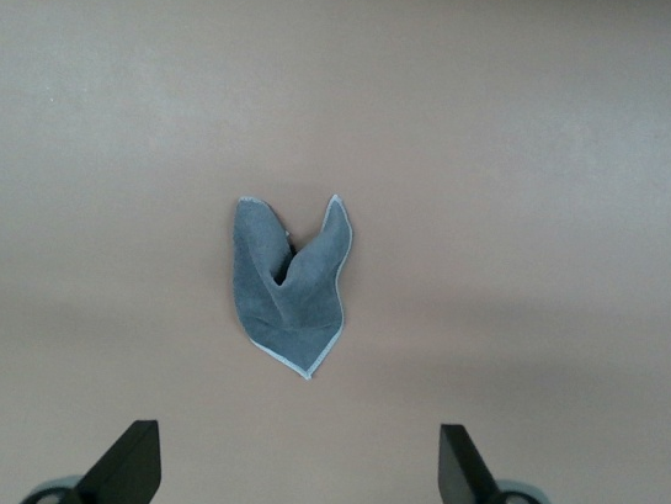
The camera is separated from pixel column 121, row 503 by 0.121 metres.
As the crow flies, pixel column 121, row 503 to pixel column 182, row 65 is 0.500 metres.
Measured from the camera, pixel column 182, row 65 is 0.527 metres away.
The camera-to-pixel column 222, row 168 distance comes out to 0.543 metres.
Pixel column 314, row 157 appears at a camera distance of 0.542 metres.
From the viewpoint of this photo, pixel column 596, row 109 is 0.535 metres away.
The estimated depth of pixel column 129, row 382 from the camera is 0.580 metres.
